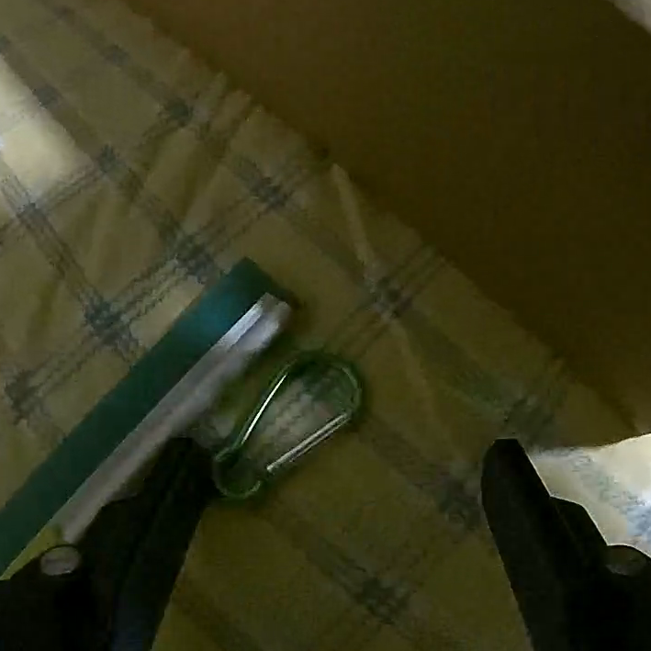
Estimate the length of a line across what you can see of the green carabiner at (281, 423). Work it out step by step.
Real size ≈ 1.7 cm
Endpoints: (260, 396), (306, 455)
Size in pixels = √((306 - 260)² + (455 - 396)²) = 75 px
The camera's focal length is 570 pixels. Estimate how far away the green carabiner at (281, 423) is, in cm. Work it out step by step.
Distance from the camera = focal length × real size / size in pixels = 570 × 1.7 / 75 = 12.9 cm
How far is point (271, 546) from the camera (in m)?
0.117
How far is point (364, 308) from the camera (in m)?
0.146
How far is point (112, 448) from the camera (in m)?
0.118
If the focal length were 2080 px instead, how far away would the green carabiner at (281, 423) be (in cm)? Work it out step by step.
Distance from the camera = focal length × real size / size in pixels = 2080 × 1.7 / 75 = 47.1 cm
